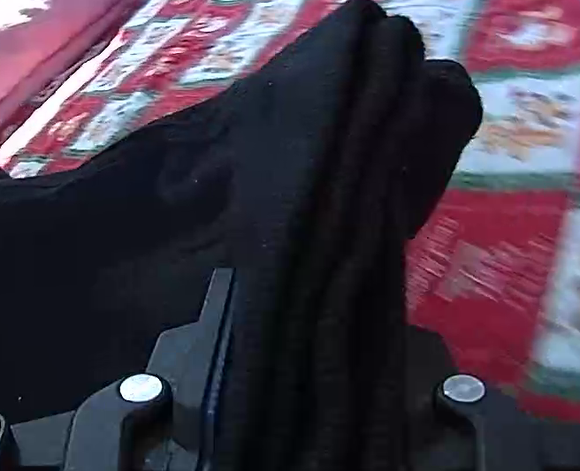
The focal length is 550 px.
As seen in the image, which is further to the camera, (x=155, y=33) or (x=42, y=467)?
(x=155, y=33)

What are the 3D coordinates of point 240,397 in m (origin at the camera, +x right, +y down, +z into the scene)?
(-0.008, 0.025, 0.082)

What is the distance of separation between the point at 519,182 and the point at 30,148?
0.532 metres

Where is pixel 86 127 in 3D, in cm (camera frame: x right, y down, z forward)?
(-21.2, -10.7, 52.9)

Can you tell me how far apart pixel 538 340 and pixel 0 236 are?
219 millimetres

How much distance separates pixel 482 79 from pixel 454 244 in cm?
12.1

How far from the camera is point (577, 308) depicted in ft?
0.619

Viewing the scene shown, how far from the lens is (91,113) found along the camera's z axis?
1.792ft

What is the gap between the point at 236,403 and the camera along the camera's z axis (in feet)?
0.267

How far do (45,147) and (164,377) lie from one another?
0.536 meters

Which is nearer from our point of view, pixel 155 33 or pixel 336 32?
pixel 336 32

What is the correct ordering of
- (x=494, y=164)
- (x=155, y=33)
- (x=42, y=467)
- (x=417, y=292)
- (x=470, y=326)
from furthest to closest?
(x=155, y=33) > (x=494, y=164) > (x=417, y=292) > (x=470, y=326) > (x=42, y=467)

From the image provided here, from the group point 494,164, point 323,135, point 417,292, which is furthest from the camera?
point 494,164

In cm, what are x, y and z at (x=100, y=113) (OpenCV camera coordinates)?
(-20.0, -12.3, 53.5)

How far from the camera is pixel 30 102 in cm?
71.1

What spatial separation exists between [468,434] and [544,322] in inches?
5.46

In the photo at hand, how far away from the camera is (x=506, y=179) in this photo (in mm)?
247

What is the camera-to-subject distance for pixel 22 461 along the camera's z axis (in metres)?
0.069

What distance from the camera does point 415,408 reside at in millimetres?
83

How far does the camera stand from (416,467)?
73mm

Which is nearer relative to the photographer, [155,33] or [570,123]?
[570,123]

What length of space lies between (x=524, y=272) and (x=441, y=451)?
0.516 feet

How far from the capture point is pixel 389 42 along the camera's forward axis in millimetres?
116
